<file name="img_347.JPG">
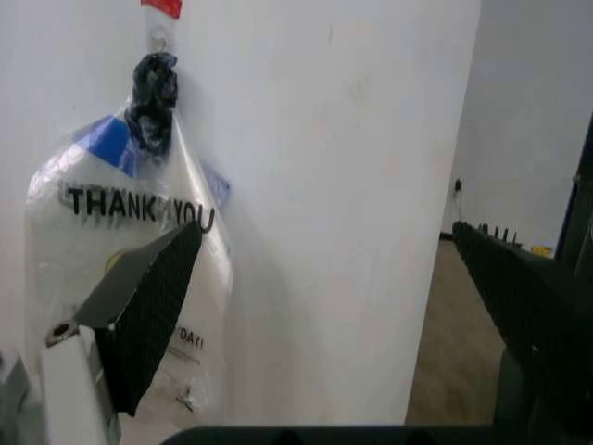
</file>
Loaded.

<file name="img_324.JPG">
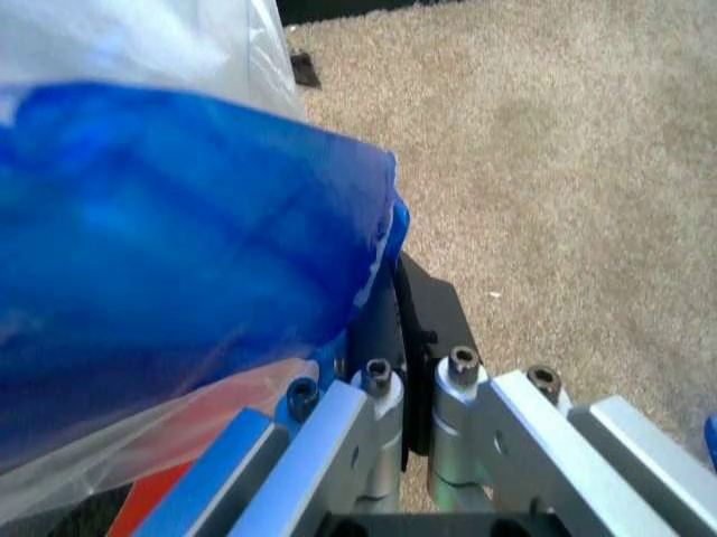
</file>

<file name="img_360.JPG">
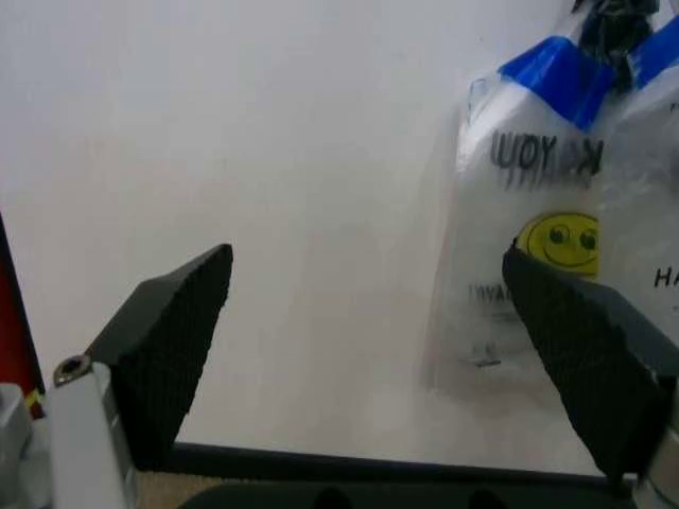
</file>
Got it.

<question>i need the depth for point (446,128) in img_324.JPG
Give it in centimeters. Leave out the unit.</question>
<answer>37.5</answer>
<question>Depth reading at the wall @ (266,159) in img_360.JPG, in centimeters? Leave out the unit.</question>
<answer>46.1</answer>
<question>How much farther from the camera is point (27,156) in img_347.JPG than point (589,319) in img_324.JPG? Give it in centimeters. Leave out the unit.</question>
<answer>17.5</answer>
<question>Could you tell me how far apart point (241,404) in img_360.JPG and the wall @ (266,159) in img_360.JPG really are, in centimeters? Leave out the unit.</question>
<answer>31.0</answer>
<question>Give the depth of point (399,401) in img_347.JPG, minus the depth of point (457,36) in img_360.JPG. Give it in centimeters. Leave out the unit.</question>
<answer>20.3</answer>
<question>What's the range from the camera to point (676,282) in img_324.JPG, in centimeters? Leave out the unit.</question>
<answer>30.0</answer>
